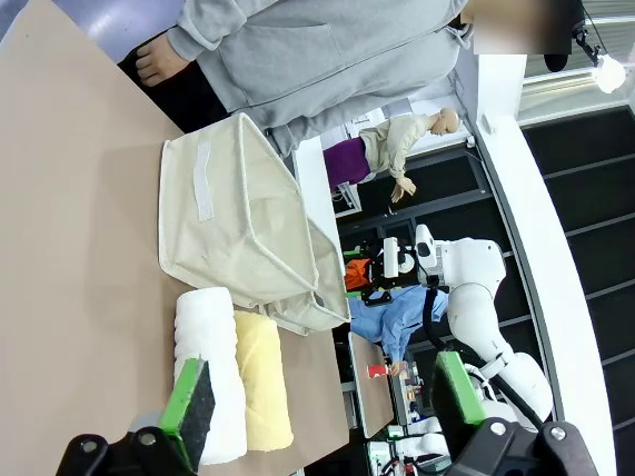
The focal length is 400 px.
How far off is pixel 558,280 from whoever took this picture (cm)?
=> 329.6 cm.
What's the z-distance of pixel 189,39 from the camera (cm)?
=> 58.9 cm.
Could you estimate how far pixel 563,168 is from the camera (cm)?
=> 357.3 cm.
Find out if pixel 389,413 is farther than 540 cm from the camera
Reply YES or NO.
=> NO.
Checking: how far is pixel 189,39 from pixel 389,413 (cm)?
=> 275.8 cm.
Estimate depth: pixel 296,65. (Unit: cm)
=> 72.2 cm.
